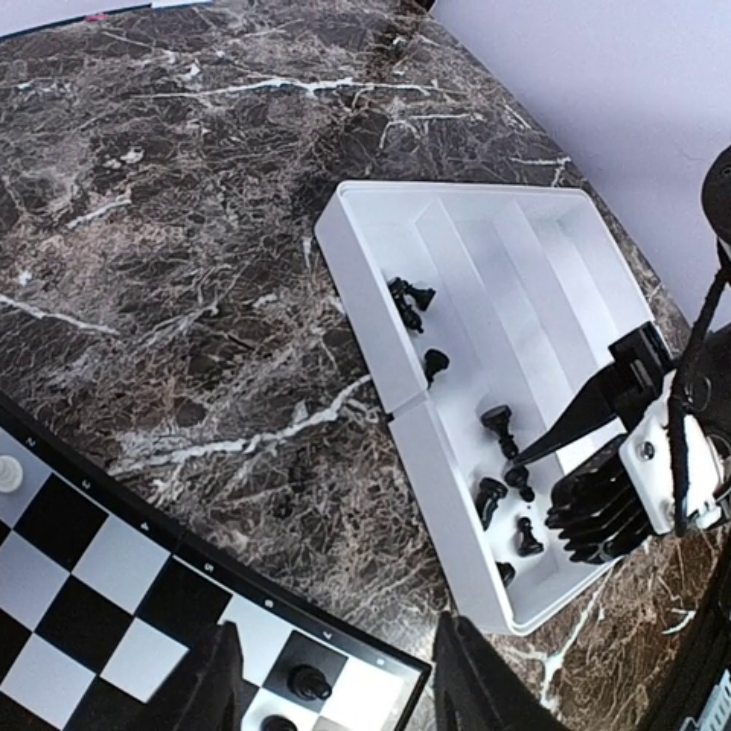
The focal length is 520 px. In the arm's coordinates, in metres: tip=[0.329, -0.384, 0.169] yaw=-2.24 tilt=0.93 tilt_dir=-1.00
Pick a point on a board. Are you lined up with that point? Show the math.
Board: at (76, 594)
Spot straight below the gripper: (208, 616)
Offset right in the picture: about -0.060 m
Offset up in the picture: about 0.005 m
Picture right, in the arm's axes = (cos(yaw), sin(yaw)) = (cos(-2.24), sin(-2.24)) = (-0.620, -0.784)
Picture up, in the arm's axes = (-sin(yaw), cos(yaw)) = (0.784, -0.620)
Move = offset right * picture right + offset up * picture up = -0.060 * (-0.620, -0.784) + 0.005 * (0.784, -0.620) = (0.041, 0.044) m
Goal = tip + move = (0.329, -0.384) + (0.041, 0.044) = (0.370, -0.340) m
Length of the move = sqrt(0.041^2 + 0.044^2) = 0.060 m
Lined up (within 0.02 m)? 0.060 >= 0.02, so no
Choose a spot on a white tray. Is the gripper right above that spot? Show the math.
White tray: at (527, 270)
Spot straight below the gripper: (208, 616)
Offset right in the picture: about 0.216 m
Offset up in the picture: about 0.235 m
Picture right, in the arm's axes = (cos(yaw), sin(yaw)) = (cos(-2.24), sin(-2.24)) = (-0.620, -0.784)
Picture up, in the arm's axes = (-sin(yaw), cos(yaw)) = (0.784, -0.620)
Move = offset right * picture right + offset up * picture up = 0.216 * (-0.620, -0.784) + 0.235 * (0.784, -0.620) = (0.050, -0.315) m
Goal = tip + move = (0.329, -0.384) + (0.050, -0.315) = (0.379, -0.699) m
Length of the move = sqrt(0.050^2 + (-0.315)^2) = 0.319 m
Lined up (within 0.02 m)? 0.319 >= 0.02, so no
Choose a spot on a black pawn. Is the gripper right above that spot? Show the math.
Black pawn: at (530, 547)
Spot straight below the gripper: (208, 616)
Offset right in the picture: about 0.182 m
Offset up in the picture: about 0.033 m
Picture right, in the arm's axes = (cos(yaw), sin(yaw)) = (cos(-2.24), sin(-2.24)) = (-0.620, -0.784)
Picture up, in the arm's axes = (-sin(yaw), cos(yaw)) = (0.784, -0.620)
Move = offset right * picture right + offset up * picture up = 0.182 * (-0.620, -0.784) + 0.033 * (0.784, -0.620) = (-0.087, -0.163) m
Goal = tip + move = (0.329, -0.384) + (-0.087, -0.163) = (0.242, -0.547) m
Length of the move = sqrt((-0.087)^2 + (-0.163)^2) = 0.185 m
Lined up (within 0.02 m)? 0.185 >= 0.02, so no
